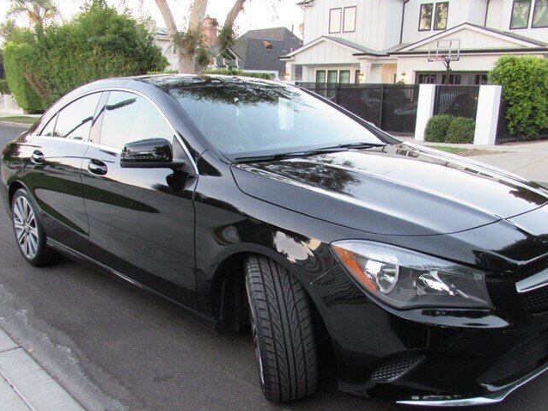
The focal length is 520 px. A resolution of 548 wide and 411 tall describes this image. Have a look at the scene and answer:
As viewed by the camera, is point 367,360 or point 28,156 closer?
point 367,360

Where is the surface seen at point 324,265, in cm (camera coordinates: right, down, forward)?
(22, 26, 225)

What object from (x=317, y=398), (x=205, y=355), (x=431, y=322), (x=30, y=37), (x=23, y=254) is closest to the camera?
(x=431, y=322)

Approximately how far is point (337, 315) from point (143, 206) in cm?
154

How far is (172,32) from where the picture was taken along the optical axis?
1945cm

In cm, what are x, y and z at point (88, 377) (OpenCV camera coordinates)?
(-107, 99, 298)

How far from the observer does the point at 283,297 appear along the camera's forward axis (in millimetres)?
2402

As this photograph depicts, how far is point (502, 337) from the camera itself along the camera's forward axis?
6.78 feet

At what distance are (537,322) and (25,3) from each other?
4918 centimetres

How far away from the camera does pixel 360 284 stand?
2150mm

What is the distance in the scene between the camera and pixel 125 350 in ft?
10.7

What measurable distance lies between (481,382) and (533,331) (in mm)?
310

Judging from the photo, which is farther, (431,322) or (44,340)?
(44,340)

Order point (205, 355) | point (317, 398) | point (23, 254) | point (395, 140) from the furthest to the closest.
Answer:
point (23, 254) → point (395, 140) → point (205, 355) → point (317, 398)

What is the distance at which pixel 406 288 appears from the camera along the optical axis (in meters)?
2.09

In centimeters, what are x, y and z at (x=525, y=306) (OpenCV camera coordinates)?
(104, 42, 213)

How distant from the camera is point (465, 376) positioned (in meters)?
2.09

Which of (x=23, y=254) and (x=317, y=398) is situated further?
(x=23, y=254)

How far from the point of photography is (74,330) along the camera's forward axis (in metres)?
3.56

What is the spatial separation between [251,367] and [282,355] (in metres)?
0.69

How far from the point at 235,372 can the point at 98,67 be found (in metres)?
25.1

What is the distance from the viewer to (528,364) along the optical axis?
2.24 meters

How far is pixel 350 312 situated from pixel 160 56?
25.7m
